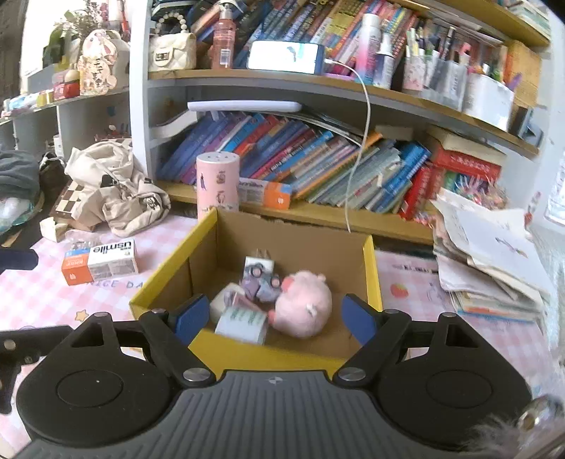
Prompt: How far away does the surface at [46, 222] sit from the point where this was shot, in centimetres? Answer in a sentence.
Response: The surface at [46, 222] appears at a camera distance of 44.8 cm.

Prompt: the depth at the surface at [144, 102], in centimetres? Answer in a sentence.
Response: The z-distance from the camera to the surface at [144, 102] is 47.5 cm.

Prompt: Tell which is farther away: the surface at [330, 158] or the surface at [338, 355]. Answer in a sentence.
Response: Out of the surface at [330, 158] and the surface at [338, 355], the one further from the camera is the surface at [330, 158].

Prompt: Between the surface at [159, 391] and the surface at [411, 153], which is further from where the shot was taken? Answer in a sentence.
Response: Given the surface at [411, 153] and the surface at [159, 391], the farther one from the lens is the surface at [411, 153].

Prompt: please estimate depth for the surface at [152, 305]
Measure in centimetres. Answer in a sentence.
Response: Relative to the camera, the surface at [152, 305] sits at a depth of 24.9 cm.

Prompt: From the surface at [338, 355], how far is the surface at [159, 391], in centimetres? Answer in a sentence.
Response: The straight-line distance between the surface at [338, 355] and the surface at [159, 391] is 32.1 cm.

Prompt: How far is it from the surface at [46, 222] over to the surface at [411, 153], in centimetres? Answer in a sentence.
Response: The surface at [46, 222] and the surface at [411, 153] sit about 86.8 cm from each other.

